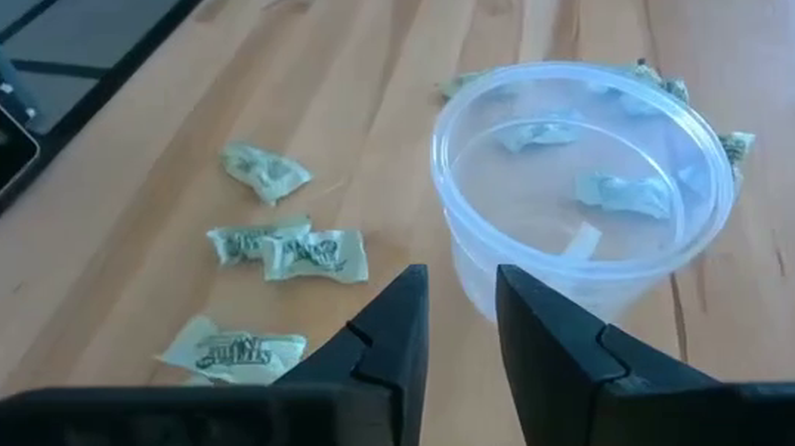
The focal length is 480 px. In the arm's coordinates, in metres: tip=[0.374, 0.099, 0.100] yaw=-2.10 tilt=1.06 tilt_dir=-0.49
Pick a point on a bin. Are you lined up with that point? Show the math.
Bin: at (581, 188)
Where the gripper would land, going straight down: (470, 433)
Gap right in the image ≈ 0.069 m
Gap up in the image ≈ 0.127 m
Image right, in the arm's axes = (cos(yaw), sin(yaw)) = (cos(-2.10), sin(-2.10)) = (-0.505, -0.863)
Image up, in the arm's axes = (-sin(yaw), cos(yaw)) = (0.863, -0.505)
Move = gap right · image right + gap up · image up = 0.069 · (-0.505, -0.863) + 0.127 · (0.863, -0.505) = (0.075, -0.124) m
New position = tip + move = (0.374, 0.099) + (0.075, -0.124) = (0.449, -0.025) m
Length of the move = √(0.075² + (-0.124)²) = 0.145 m
Lined up (within 0.02 m)? 0.145 ≥ 0.02, so no
